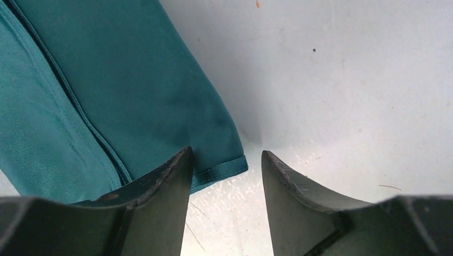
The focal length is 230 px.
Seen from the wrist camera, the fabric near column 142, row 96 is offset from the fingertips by 5.3cm to the left.
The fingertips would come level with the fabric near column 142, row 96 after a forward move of 2.9cm.
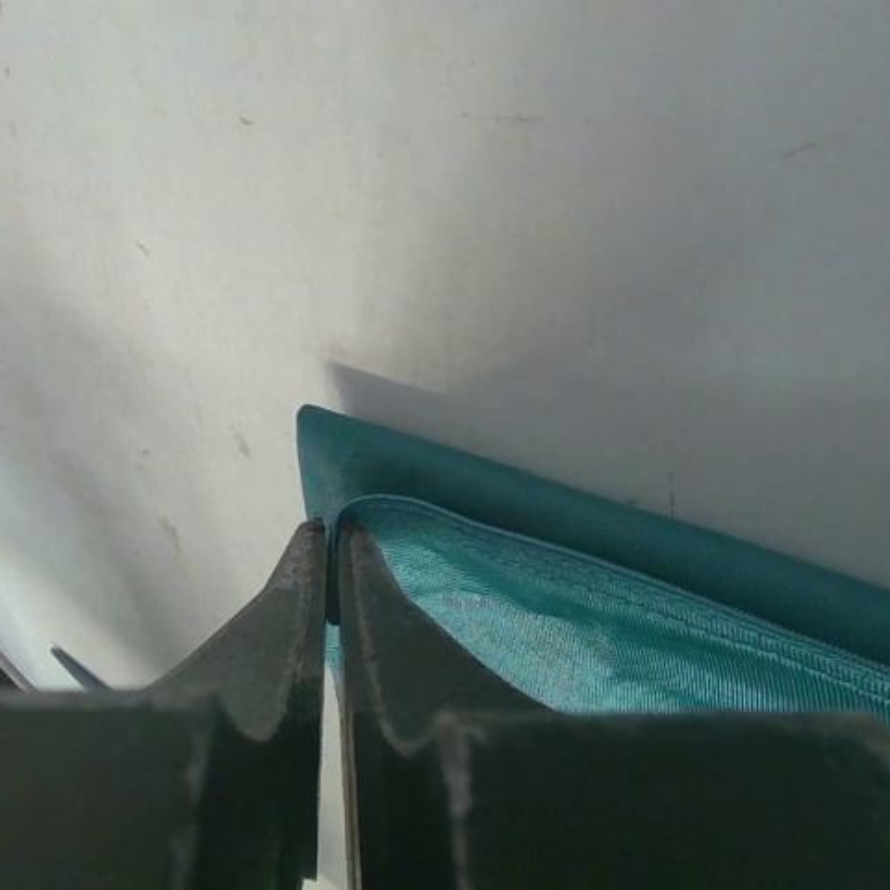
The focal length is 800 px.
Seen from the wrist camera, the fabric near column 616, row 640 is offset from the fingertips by 4.7cm to the right.
